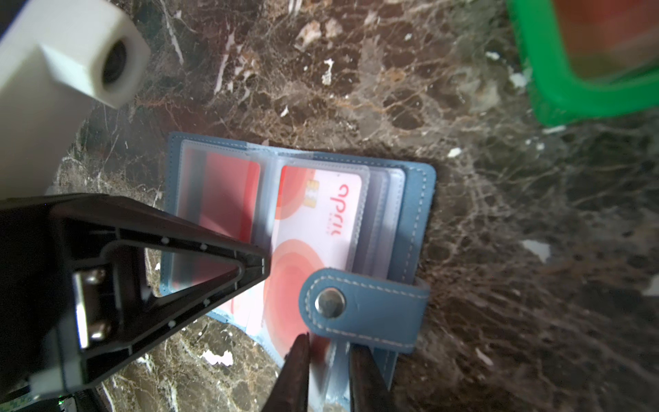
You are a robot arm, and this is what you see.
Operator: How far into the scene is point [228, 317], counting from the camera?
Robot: 5.5 inches
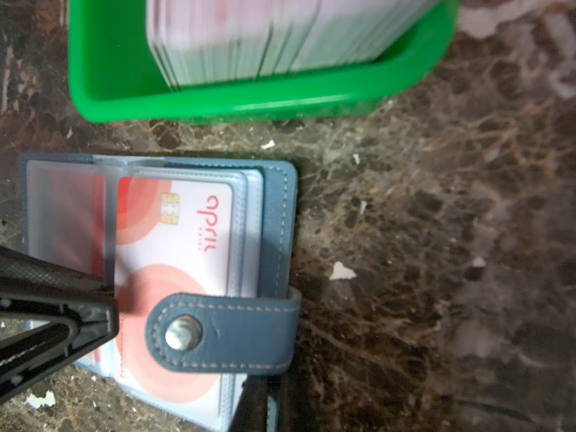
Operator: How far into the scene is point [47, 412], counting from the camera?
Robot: 5.7 inches
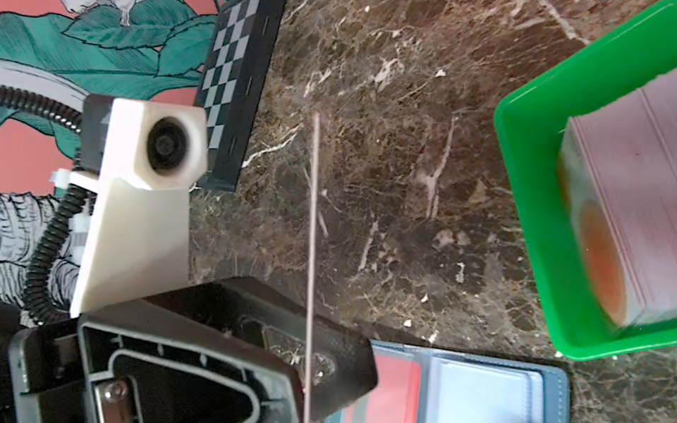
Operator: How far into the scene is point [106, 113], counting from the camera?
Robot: 6.3 inches
